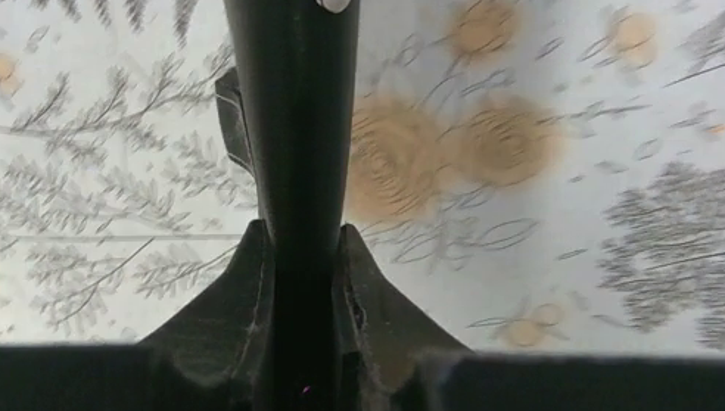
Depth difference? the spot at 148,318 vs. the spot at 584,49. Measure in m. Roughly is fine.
0.05 m
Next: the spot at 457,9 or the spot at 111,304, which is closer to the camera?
the spot at 457,9
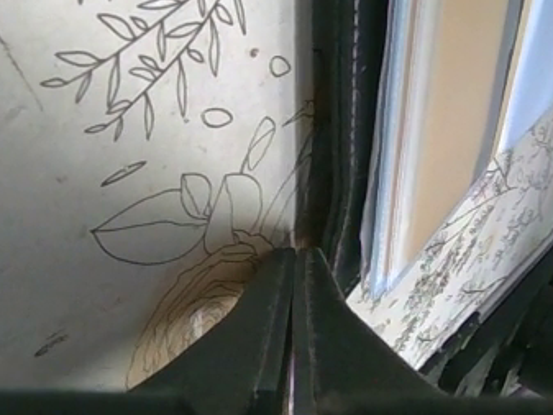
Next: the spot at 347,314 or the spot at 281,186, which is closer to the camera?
the spot at 347,314
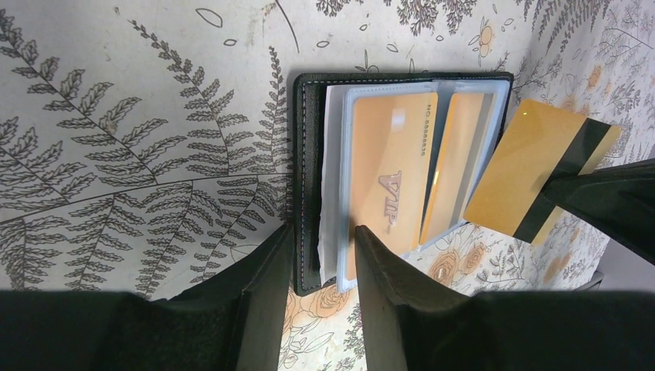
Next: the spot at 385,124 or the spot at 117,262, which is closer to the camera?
the spot at 117,262
